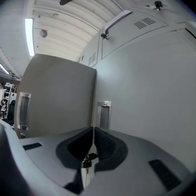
Between the spot at pixel (116, 74) and the spot at pixel (93, 102), the one lying at greater depth is the spot at pixel (93, 102).
From the spot at pixel (103, 83) to the handle at (104, 114) it is 9.2 centimetres.
Of the handle at (104, 114) and the spot at pixel (103, 83), the more distant from the viewpoint is the spot at pixel (103, 83).
The depth of the spot at pixel (112, 83) is 14.9 centimetres.
The camera sees the spot at pixel (55, 95) at a depth of 14.6 centimetres.
